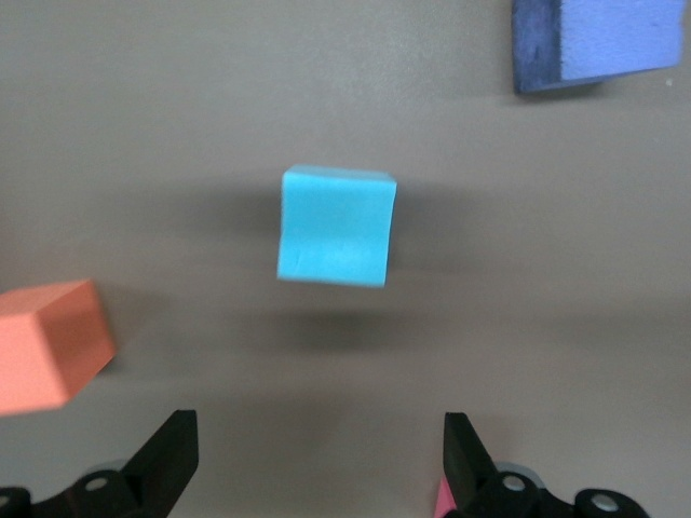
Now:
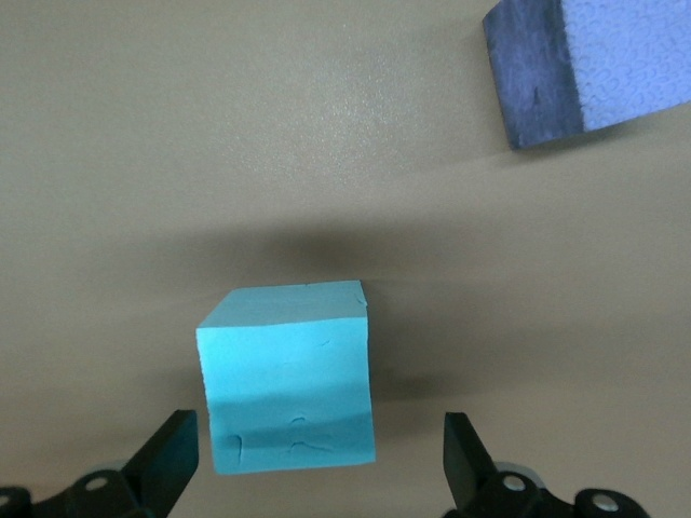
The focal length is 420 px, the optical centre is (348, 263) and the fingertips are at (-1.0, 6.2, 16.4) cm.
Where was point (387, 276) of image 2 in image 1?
[407, 174]
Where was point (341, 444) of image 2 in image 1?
[364, 267]
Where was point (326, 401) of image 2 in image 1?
[359, 237]
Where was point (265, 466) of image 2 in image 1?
[311, 274]
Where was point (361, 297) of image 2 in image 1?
[390, 177]
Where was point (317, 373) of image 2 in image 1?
[356, 217]
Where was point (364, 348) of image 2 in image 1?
[391, 204]
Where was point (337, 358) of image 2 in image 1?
[372, 208]
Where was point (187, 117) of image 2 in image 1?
[282, 27]
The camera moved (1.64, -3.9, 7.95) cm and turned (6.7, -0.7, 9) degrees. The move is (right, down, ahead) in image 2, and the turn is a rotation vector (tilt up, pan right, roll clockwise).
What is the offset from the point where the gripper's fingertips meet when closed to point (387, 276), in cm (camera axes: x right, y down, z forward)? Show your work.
Same point in image 1: (407, 174)
Lens distortion: small
With the camera's turn undone = (407, 174) rotated by (-6.7, 0.7, -9) degrees = (400, 216)
Shift in y = 216 - 276 = -60 px
Pixels from centre = 216 - 263 = -47 px
Depth = (focal length * move down - pixels from centre * move ahead) / shift = (420 * (-3.9) - (-47) * 7.95) / (-60) = (-1638 - (-373.65)) / (-60) = -1264.35 / (-60) = 21.1 cm
Right of the camera = (x - centre x) * depth / focal length = (387 - 348) * 21.1 / 420 = 2.0 cm
Down from the camera = (y - centre y) * depth / focal length = (276 - 263) * 21.1 / 420 = 0.7 cm
From the fingertips = (right, down, depth) - fingertips = (2.0, 0.7, 21.1) - (-1.0, 6.2, 16.4) = (3.0, -5.5, 4.7) cm
Between the fingers? no
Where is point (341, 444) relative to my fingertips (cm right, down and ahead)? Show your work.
Same point in image 1: (364, 267)
Lens distortion: small
With the camera's turn undone = (364, 267) rotated by (-6.7, 0.7, -9) degrees = (374, 313)
Shift in y = 313 - 444 = -131 px
Pixels from centre = 313 - 263 = 50 px
Depth = (focal length * move down - pixels from centre * move ahead) / shift = (420 * (-3.9) - 50 * 7.95) / (-131) = (-1638 - 397.5) / (-131) = -2035.5 / (-131) = 15.5 cm
Right of the camera = (x - centre x) * depth / focal length = (341 - 348) * 15.5 / 420 = -0.3 cm
Down from the camera = (y - centre y) * depth / focal length = (444 - 263) * 15.5 / 420 = 6.7 cm
From the fingertips = (right, down, depth) - fingertips = (-0.3, 6.7, 15.5) - (-1.0, 6.2, 16.4) = (0.7, 0.5, -0.9) cm
Between the fingers? yes
